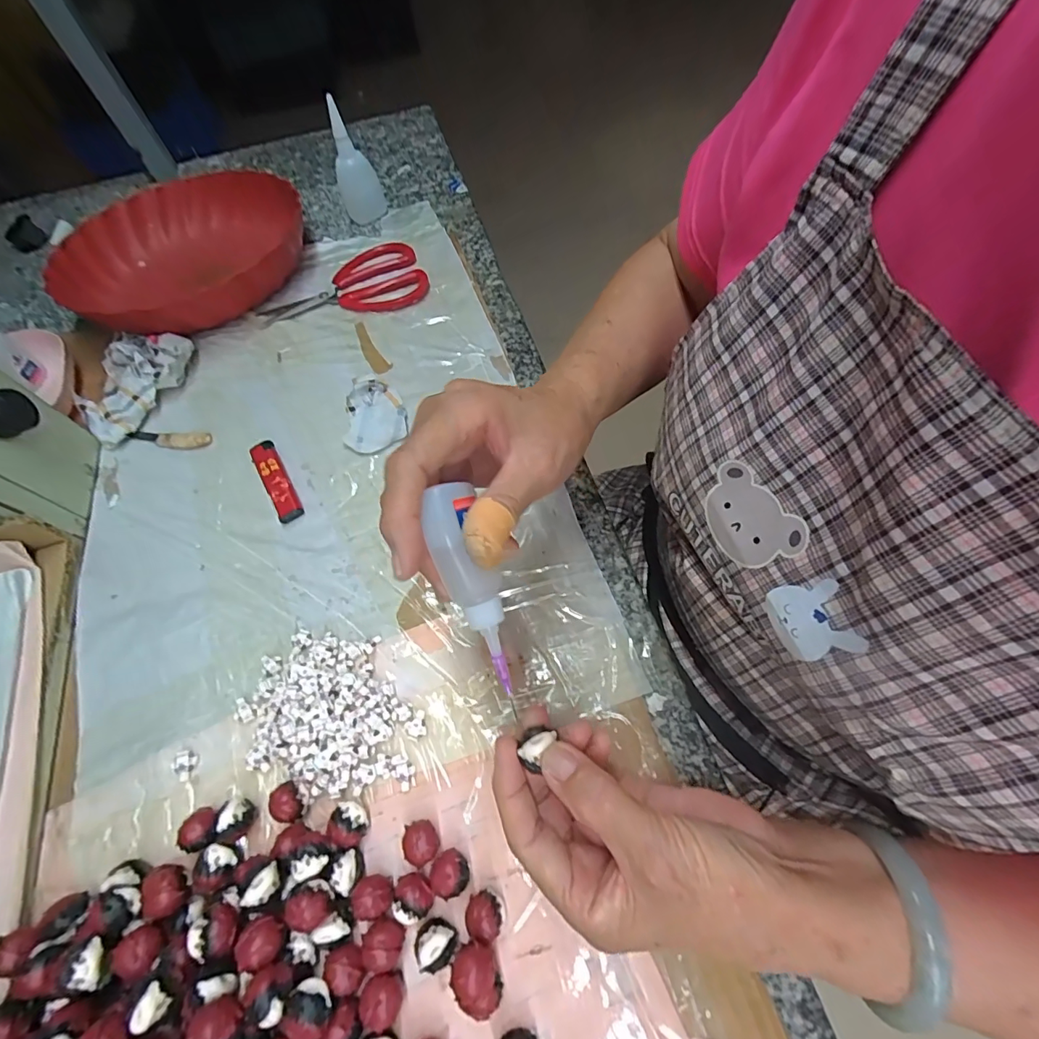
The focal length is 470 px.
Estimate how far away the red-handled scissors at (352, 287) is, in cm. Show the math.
Edge pixels: (257, 317), (415, 254)
Real span across the line of sight ≈ 16.8 cm
Span in the image = √((415 - 257)² + (317 - 254)²) = 170 px
Distance from the camera = focal length × real span / span in the image = 470 × 16.8 / 170 = 46.4 cm
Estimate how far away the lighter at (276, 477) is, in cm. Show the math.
Edge pixels: (258, 443), (294, 521)
Real span across the line of sight ≈ 6.6 cm
Span in the image = √((294 - 258)² + (521 - 443)²) = 86 px
Distance from the camera = focal length × real span / span in the image = 470 × 6.6 / 86 = 36.1 cm
